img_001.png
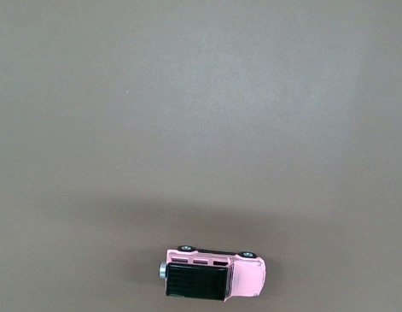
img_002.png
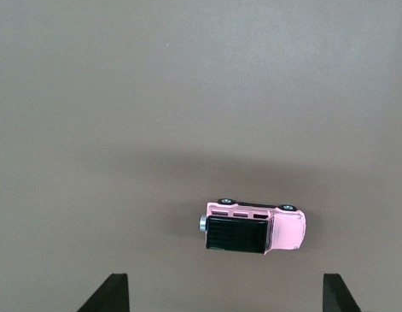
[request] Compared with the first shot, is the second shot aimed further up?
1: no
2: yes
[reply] 1
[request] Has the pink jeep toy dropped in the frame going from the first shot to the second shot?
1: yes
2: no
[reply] 2
